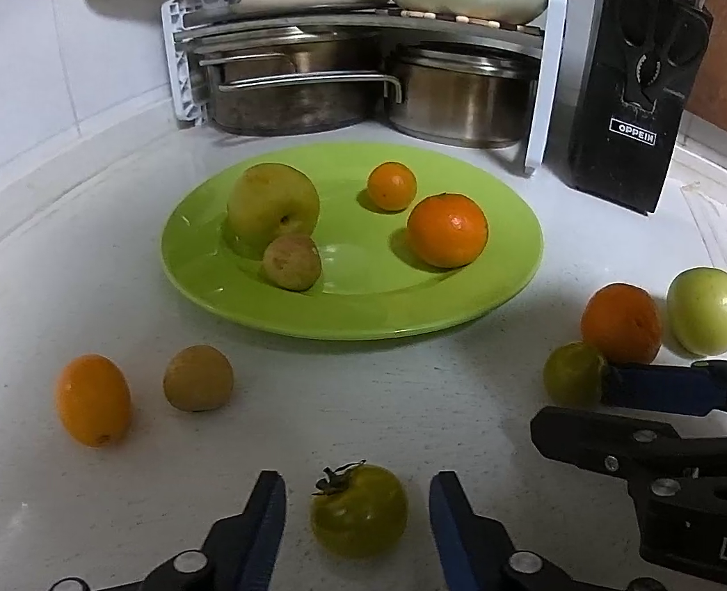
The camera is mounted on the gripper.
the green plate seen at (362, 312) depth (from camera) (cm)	18
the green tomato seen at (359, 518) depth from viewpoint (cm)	10
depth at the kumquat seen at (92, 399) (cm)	13
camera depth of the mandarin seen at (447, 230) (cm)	20
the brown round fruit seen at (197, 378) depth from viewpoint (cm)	15
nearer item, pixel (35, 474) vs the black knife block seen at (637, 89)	pixel (35, 474)
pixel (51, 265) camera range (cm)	25
